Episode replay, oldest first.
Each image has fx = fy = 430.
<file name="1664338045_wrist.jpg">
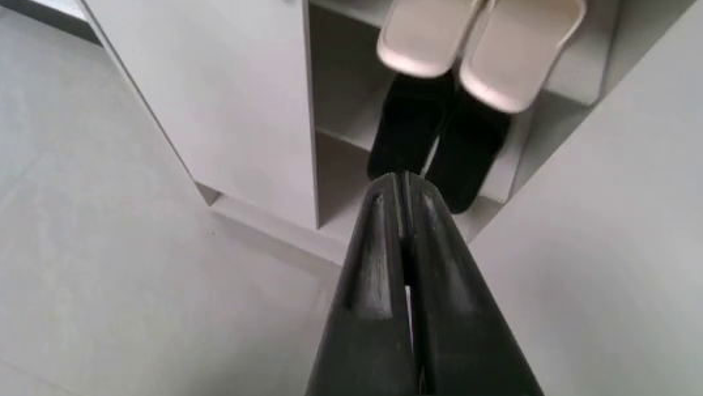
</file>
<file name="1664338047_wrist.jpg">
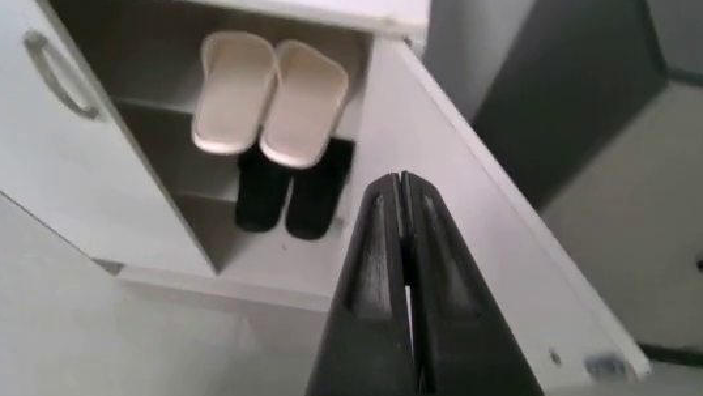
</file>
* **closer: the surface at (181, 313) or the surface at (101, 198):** surface at (101, 198)
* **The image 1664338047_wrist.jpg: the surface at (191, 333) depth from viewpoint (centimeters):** 99.4
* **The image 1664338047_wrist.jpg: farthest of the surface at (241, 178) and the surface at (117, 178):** surface at (241, 178)
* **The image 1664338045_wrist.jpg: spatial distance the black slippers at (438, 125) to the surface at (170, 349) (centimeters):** 70.5
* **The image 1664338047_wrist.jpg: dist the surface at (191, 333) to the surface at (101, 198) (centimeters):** 43.9
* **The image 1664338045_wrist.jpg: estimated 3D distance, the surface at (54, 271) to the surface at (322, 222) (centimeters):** 60.8
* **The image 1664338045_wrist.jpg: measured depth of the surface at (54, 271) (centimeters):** 94.4
